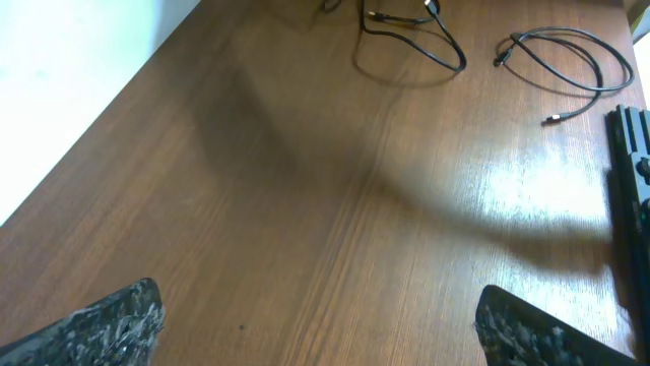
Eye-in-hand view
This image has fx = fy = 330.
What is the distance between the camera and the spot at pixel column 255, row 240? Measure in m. 0.400
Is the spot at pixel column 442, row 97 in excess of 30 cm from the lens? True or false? True
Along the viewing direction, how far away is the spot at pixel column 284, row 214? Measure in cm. 41.9
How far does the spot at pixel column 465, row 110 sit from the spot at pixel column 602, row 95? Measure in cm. 24.3
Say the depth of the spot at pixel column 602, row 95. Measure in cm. 53.9
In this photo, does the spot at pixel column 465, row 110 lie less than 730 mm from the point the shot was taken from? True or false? True
